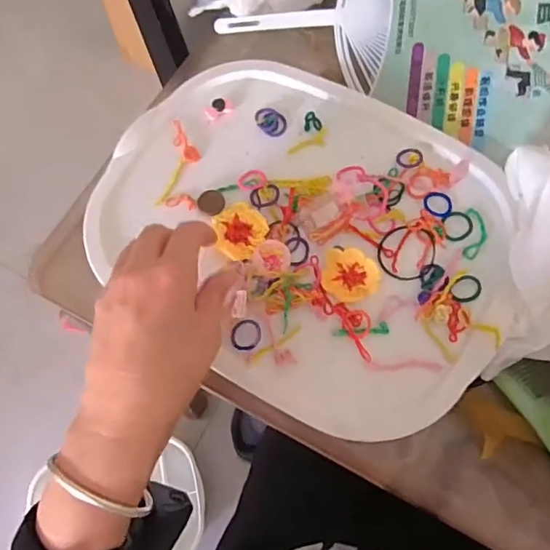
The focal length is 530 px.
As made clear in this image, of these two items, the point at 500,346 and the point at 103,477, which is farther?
the point at 500,346

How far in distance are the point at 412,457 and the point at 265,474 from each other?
0.281 meters

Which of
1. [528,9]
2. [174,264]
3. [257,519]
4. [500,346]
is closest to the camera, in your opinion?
[174,264]

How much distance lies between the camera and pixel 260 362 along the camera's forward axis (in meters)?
0.364

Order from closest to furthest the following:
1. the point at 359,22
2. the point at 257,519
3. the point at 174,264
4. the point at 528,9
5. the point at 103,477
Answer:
1. the point at 103,477
2. the point at 174,264
3. the point at 528,9
4. the point at 359,22
5. the point at 257,519

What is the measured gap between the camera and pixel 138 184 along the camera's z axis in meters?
0.412

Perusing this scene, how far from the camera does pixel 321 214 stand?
0.388 metres

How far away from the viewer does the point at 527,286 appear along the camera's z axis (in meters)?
0.349

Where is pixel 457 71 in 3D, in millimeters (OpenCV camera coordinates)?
(145, -161, 417)

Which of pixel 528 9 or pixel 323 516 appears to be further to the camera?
pixel 323 516

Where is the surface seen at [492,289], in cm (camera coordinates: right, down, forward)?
(15.2, 1.0, 36.8)

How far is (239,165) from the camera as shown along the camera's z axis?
41.9cm

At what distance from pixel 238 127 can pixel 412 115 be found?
0.143 metres

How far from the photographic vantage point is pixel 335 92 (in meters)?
0.431

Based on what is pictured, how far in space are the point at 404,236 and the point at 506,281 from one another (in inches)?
3.03

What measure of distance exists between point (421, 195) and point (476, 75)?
10.9cm

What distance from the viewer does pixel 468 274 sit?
1.231 feet

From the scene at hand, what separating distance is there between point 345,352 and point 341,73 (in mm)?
248

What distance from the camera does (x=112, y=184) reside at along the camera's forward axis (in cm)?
41.0

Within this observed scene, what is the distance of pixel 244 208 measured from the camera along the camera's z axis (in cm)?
39.2

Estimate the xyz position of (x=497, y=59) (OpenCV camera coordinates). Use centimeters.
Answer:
(17.2, -16.7, 40.6)

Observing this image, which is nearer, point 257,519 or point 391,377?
point 391,377

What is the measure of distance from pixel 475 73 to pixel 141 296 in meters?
0.312
